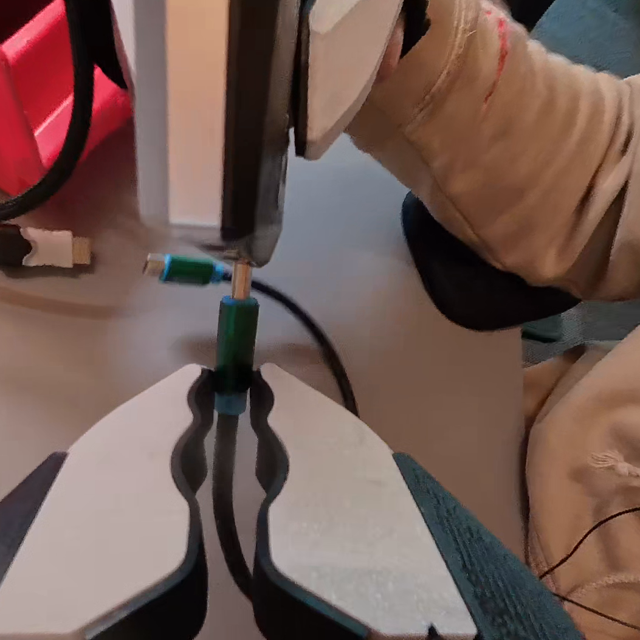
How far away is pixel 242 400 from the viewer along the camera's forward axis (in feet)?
0.432

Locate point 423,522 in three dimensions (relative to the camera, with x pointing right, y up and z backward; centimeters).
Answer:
(1.6, -3.4, -8.0)

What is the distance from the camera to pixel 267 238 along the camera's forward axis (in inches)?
4.04

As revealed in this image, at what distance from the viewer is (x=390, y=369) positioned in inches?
13.67

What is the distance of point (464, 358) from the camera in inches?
15.23

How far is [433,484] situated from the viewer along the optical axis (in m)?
0.089

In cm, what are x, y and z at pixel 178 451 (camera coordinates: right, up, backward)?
(-2.8, -2.6, -8.8)

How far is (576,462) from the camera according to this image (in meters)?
0.351

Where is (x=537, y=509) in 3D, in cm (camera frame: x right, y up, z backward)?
(14.4, -13.4, -34.7)

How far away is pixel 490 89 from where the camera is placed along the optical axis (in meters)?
0.314

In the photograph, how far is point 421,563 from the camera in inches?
2.83

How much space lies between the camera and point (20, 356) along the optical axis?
8.91 inches
